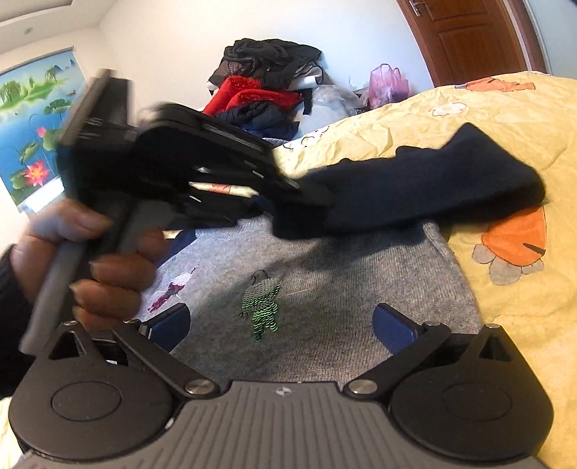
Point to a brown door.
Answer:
(469, 32)

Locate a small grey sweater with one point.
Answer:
(323, 274)

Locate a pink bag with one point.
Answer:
[388, 82]

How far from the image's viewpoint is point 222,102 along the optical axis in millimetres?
1586

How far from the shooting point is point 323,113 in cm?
163.5

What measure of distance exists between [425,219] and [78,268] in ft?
0.720

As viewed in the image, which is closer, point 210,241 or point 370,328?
point 370,328

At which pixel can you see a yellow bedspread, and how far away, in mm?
(510, 133), 222 mm

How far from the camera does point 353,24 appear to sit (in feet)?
5.454

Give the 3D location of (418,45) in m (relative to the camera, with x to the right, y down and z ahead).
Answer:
(1.007, -1.462, 1.619)

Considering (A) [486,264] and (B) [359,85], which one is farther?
(B) [359,85]

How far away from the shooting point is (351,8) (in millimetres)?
1578

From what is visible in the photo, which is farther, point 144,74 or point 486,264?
point 144,74

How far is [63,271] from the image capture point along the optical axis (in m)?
0.118

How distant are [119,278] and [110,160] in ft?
0.207

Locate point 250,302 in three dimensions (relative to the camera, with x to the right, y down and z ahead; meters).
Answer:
(-0.030, 0.053, 0.211)

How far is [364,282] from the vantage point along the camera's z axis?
0.171 m

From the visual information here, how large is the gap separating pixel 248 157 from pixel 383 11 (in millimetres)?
2281

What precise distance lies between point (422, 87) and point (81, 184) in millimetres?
2346

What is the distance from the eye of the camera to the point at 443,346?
0.074m

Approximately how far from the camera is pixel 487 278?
0.123m
